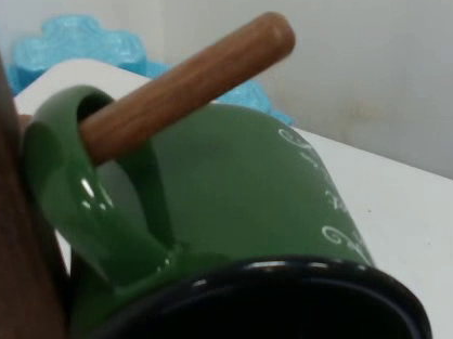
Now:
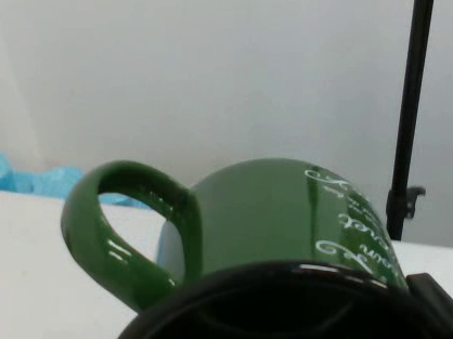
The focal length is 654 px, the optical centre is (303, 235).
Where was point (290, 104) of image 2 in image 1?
[452, 42]
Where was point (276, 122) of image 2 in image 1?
[429, 61]
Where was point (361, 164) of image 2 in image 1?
out of view
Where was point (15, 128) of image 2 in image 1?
[146, 14]
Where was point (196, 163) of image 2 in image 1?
[326, 89]
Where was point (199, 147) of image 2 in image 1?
[334, 73]
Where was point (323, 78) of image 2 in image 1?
out of view
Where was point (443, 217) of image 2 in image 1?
out of view
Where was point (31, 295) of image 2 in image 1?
hidden
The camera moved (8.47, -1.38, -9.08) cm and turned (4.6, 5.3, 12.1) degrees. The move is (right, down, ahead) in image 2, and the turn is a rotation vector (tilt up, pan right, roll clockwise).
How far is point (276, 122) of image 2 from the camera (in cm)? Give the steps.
Same point in image 1: (429, 61)
Lens distortion: small
With the camera's turn undone = (429, 61) rotated by (-4.6, -5.3, -12.1) degrees = (333, 102)
Disparity in x = 333 − 276 = 57 px
Pixels from centre = 333 − 303 = 30 px
Depth = (focal length × move right − pixels from centre × move ahead) / disparity = (654 × 8.47 − 30 × (-9.08)) / 57 = (5539.38 − (-272.4)) / 57 = 5811.78 / 57 = 102.0 cm
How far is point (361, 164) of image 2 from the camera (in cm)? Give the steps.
Same point in image 1: out of view, so can't triangulate
Depth ≈ 106.2 cm
